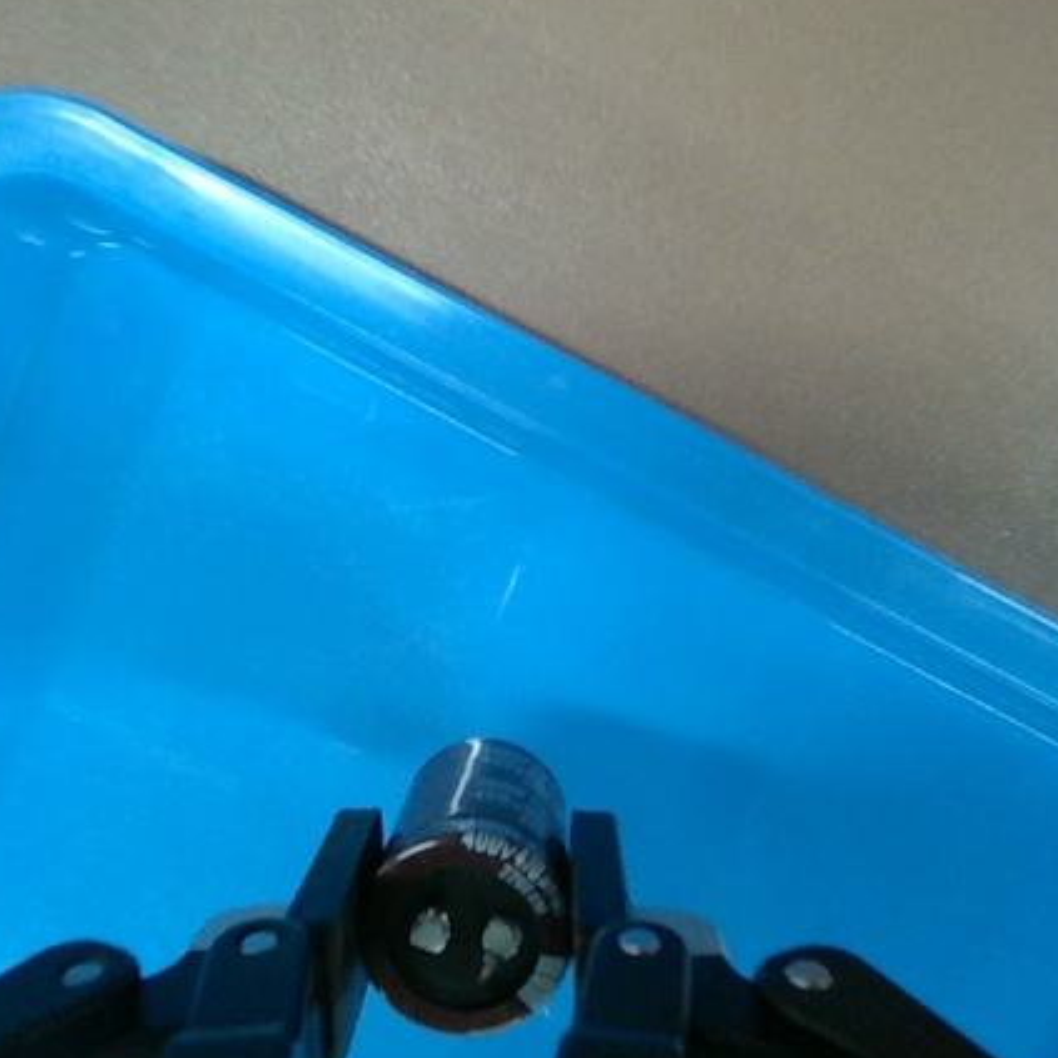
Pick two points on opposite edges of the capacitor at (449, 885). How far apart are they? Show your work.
Actual size ≈ 2.8 cm
Endpoints: (371, 885), (569, 885)
Size in the image = 569 - 371 = 198 px
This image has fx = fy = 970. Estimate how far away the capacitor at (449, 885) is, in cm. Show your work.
Distance = focal length × actual size / size in the image = 970 × 2.8 / 198 = 13.7 cm
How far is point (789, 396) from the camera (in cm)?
19.5
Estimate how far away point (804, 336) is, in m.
0.192
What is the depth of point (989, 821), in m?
0.211
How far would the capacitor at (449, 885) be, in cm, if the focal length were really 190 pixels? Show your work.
Distance = focal length × actual size / size in the image = 190 × 2.8 / 198 = 2.7 cm
